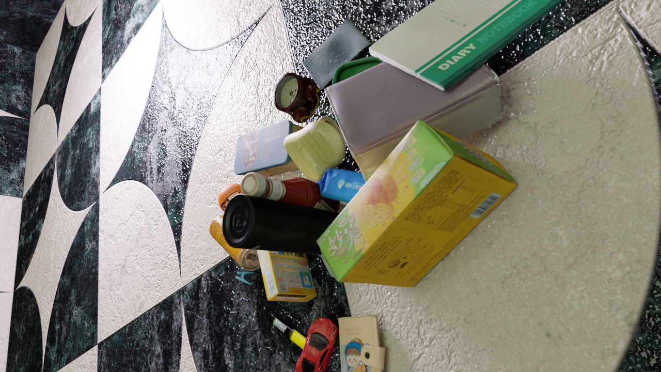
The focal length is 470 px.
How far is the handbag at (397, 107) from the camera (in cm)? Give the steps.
Edge pixels: (343, 136), (494, 72)
True span: about 22.0 cm
Span in the image = sqrt((494 - 343)^2 + (136 - 72)^2) = 164 px
Distance from the camera = focal length * true span / span in the image = 470 * 22.0 / 164 = 63.0 cm
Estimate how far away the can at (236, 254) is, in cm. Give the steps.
Edge pixels: (211, 221), (258, 269)
True span: about 13.3 cm
Span in the image = sqrt((258 - 211)^2 + (269 - 221)^2) = 67 px
Distance from the camera = focal length * true span / span in the image = 470 * 13.3 / 67 = 93.3 cm
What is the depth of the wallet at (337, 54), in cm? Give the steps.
Edge pixels: (311, 77), (360, 30)
True span: about 12.1 cm
Span in the image = sqrt((360 - 311)^2 + (77 - 30)^2) = 68 px
Distance from the camera = focal length * true span / span in the image = 470 * 12.1 / 68 = 83.6 cm
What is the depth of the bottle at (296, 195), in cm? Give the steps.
Edge pixels: (240, 183), (340, 203)
True span: about 15.1 cm
Span in the image = sqrt((340 - 240)^2 + (203 - 183)^2) = 102 px
Distance from the camera = focal length * true span / span in the image = 470 * 15.1 / 102 = 69.6 cm
